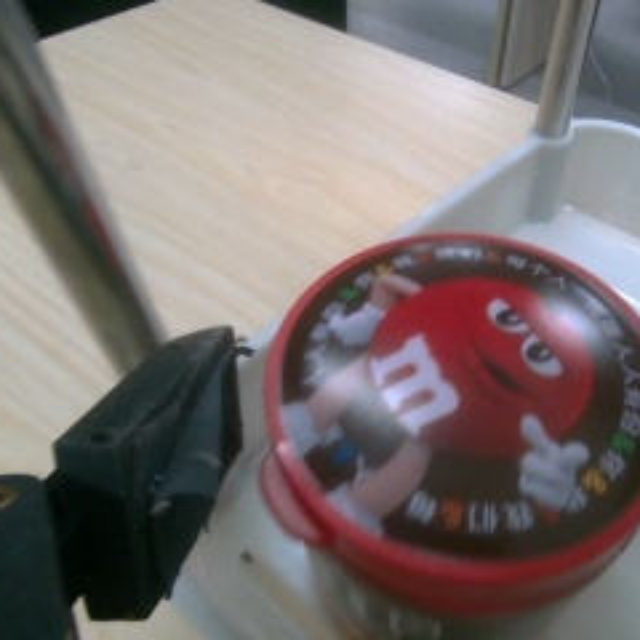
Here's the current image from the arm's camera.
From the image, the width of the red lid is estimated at two inches.
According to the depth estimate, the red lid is three inches from the camera.
